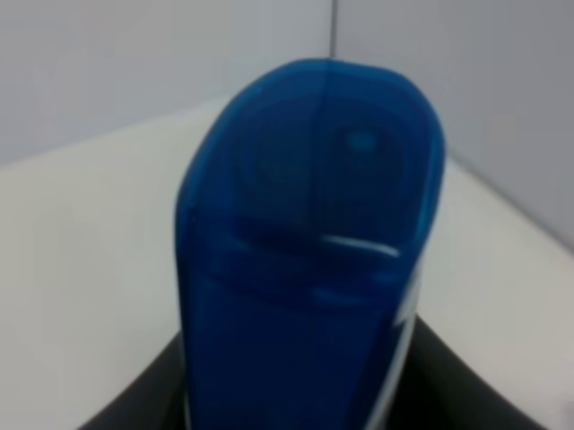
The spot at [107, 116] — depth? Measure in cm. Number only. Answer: 51
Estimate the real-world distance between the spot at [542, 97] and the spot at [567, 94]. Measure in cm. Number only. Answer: 2
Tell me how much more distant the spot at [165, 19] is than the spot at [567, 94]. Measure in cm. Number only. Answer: 9
